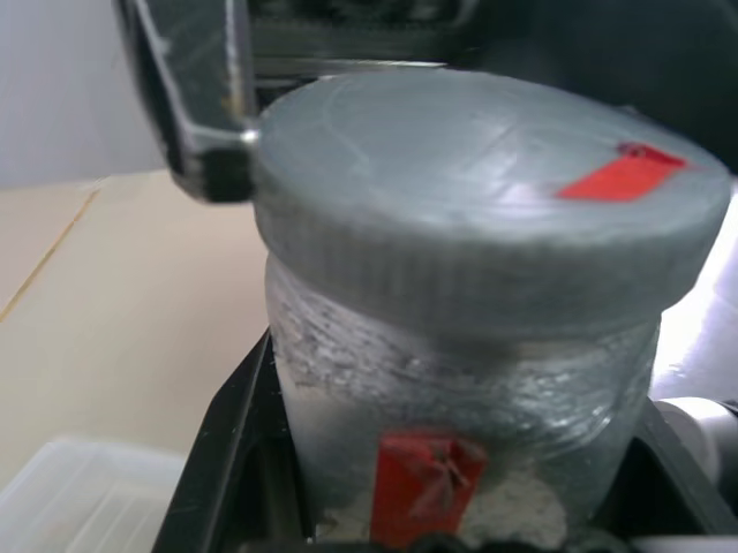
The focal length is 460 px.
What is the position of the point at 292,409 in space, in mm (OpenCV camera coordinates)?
(-10, 18, 60)

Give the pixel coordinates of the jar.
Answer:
(462, 416)

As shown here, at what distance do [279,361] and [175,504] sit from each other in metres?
0.021

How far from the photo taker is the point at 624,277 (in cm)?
5.2

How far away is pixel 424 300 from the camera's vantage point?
0.175 feet

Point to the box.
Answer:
(81, 500)

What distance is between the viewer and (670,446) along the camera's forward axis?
62 mm

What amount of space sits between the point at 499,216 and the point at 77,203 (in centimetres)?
60.9

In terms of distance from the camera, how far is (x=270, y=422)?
0.206ft

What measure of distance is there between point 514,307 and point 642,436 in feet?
0.102

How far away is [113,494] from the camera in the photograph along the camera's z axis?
229mm

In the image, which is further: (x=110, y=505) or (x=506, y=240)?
(x=110, y=505)

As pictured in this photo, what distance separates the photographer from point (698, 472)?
0.060 m

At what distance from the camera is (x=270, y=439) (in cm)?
6.1

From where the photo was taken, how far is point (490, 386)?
57 mm

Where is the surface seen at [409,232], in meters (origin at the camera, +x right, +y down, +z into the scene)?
(0.004, -0.005, 0.050)

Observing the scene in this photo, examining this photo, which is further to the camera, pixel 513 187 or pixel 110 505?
pixel 110 505
